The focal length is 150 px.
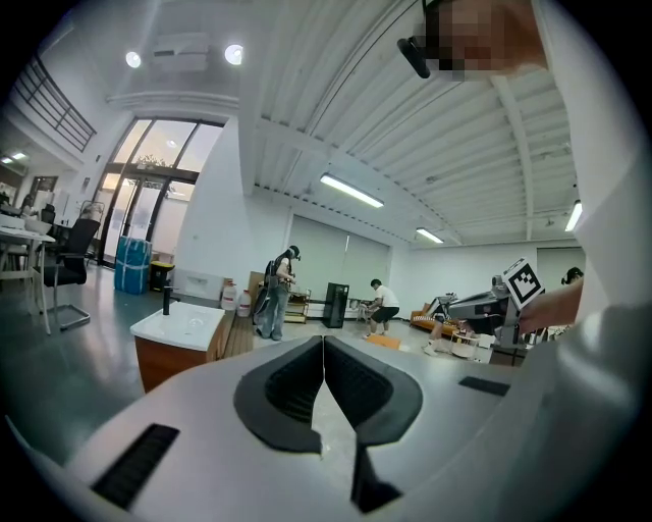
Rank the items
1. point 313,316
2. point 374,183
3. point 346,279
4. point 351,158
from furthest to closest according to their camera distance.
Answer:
point 346,279, point 313,316, point 374,183, point 351,158

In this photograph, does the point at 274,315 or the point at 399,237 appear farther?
the point at 399,237

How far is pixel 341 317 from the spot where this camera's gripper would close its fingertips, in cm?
360.8

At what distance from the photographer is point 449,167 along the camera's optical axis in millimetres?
1561

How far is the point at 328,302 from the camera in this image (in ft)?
11.931

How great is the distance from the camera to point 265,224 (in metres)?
3.332

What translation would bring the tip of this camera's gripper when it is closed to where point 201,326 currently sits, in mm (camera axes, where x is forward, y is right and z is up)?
(617, -707, -323)

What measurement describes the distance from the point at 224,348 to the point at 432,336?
141.44 inches

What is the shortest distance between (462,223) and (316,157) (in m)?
3.593

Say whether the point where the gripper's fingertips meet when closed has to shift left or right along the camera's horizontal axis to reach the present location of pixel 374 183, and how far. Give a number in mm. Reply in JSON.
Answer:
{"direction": "right", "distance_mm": 818}

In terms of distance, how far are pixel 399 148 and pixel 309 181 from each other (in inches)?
68.97

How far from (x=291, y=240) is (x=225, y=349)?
2.745 metres

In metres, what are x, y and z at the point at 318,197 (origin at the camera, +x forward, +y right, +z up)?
(3.366, -0.062, 1.494)

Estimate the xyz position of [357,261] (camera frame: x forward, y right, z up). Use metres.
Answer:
(4.537, 1.078, 0.027)

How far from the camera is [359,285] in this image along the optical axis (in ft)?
14.957

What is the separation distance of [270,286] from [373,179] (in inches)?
88.68

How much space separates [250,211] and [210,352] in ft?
10.425

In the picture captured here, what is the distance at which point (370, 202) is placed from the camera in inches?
96.34

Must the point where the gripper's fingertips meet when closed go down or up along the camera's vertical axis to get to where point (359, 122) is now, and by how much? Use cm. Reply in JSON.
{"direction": "up", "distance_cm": 163.0}

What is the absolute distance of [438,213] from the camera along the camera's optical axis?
110.44 inches

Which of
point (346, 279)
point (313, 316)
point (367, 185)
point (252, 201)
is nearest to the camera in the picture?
point (367, 185)

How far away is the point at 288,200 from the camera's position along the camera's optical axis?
11.541 ft

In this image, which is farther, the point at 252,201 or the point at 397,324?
the point at 397,324

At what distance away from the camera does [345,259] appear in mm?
4376

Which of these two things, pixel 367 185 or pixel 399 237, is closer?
pixel 367 185

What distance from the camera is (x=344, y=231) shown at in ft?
14.353

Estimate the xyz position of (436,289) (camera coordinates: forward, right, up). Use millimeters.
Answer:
(4168, 3649, -843)
